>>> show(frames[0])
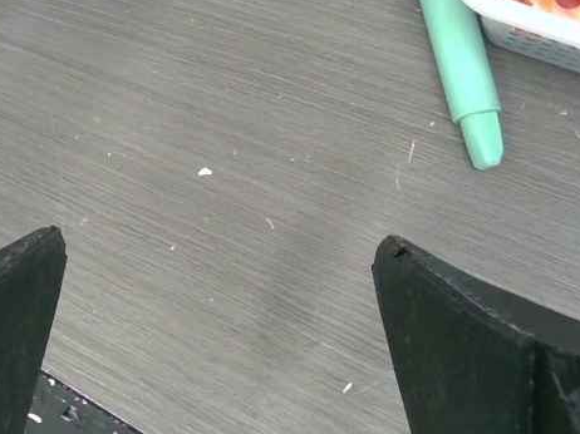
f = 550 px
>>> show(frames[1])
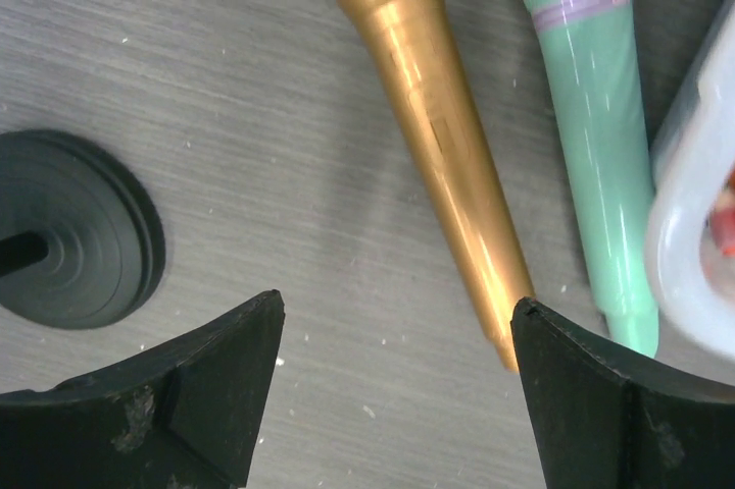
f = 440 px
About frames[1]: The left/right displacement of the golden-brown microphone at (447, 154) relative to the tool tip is 2.1 centimetres to the right.
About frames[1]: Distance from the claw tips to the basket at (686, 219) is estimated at 8.8 centimetres.
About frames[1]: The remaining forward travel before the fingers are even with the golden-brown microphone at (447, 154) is 6.7 centimetres.
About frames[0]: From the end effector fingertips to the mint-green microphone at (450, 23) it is 29.7 centimetres.
